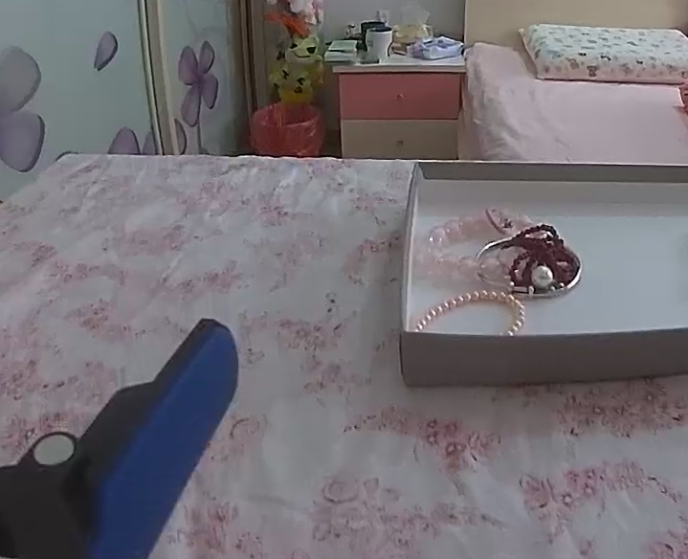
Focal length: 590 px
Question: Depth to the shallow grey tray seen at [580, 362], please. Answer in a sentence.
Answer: The shallow grey tray seen at [580, 362] sits 10.6 in from the camera.

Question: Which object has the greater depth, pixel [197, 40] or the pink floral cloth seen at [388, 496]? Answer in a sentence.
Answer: Of pixel [197, 40] and the pink floral cloth seen at [388, 496], the one with the larger depth is pixel [197, 40].

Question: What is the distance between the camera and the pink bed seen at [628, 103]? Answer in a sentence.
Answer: The pink bed seen at [628, 103] has a depth from the camera of 60.5 in.

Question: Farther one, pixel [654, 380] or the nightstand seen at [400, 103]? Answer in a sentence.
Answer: Depth comparison of pixel [654, 380] and the nightstand seen at [400, 103]: the farther is the nightstand seen at [400, 103].

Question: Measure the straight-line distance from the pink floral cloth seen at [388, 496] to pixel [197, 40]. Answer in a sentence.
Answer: The segment joining the pink floral cloth seen at [388, 496] and pixel [197, 40] has a length of 71.2 in.

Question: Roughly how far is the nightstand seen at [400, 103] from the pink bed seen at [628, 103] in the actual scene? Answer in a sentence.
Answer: The straight-line distance between the nightstand seen at [400, 103] and the pink bed seen at [628, 103] is 31.5 in.

